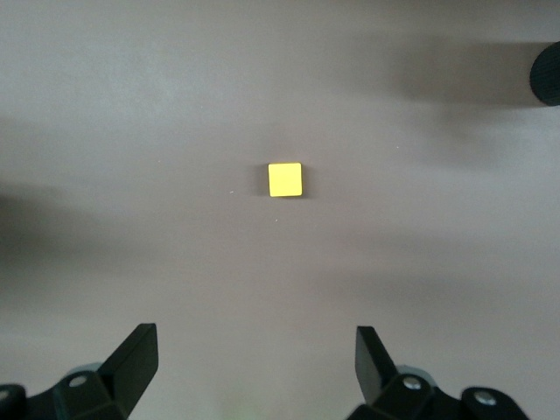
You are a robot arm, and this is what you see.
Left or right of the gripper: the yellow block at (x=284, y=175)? Right
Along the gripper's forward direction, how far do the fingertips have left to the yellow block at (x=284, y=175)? 361 mm
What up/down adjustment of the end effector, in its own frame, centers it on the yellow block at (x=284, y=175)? 73 mm up
